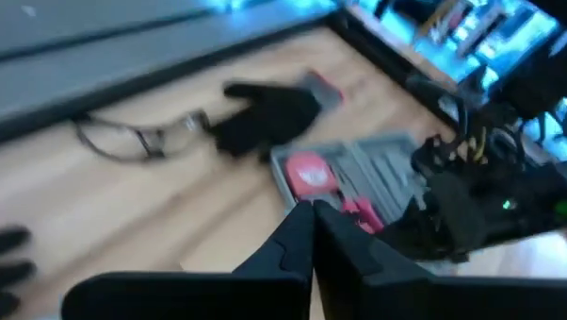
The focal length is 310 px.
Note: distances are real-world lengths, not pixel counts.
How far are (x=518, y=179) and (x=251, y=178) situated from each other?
26.7 centimetres

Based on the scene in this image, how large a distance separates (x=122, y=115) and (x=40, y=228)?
152 mm

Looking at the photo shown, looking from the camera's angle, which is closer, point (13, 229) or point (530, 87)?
point (13, 229)

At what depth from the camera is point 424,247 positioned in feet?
0.892

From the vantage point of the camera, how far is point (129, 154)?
0.338m

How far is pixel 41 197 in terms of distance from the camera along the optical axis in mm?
284

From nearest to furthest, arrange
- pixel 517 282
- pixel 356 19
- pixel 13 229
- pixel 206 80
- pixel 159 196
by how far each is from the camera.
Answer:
pixel 517 282 → pixel 13 229 → pixel 159 196 → pixel 206 80 → pixel 356 19

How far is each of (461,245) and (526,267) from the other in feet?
1.037

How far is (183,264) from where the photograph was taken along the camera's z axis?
0.956ft

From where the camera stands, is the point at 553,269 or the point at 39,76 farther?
the point at 553,269

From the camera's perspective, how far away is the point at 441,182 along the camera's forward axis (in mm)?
237

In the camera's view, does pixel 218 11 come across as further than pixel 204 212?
Yes

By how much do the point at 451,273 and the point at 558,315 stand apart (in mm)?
399

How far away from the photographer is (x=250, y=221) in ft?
1.120

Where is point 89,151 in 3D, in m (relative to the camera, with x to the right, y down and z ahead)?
(-0.210, -0.009, 0.326)

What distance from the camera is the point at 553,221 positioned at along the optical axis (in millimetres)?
237

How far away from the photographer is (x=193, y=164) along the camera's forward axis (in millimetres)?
358

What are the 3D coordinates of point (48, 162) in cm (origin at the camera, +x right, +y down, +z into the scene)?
(-23.9, 0.3, 30.4)

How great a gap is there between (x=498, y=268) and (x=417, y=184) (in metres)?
0.152

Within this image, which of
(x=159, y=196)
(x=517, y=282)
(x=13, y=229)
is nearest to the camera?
(x=517, y=282)

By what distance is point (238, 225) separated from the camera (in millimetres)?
334

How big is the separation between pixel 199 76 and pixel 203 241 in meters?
0.247

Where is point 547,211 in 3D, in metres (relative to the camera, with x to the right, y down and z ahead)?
(0.210, 0.041, 0.243)
